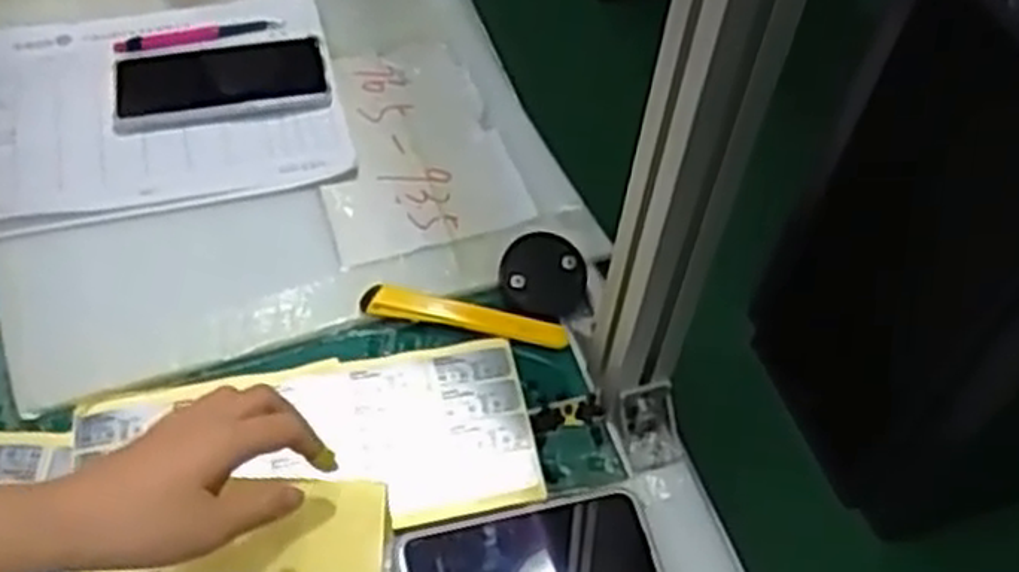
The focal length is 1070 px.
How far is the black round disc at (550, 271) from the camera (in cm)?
74.2
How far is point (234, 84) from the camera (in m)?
0.830
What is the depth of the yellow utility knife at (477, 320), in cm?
72.3
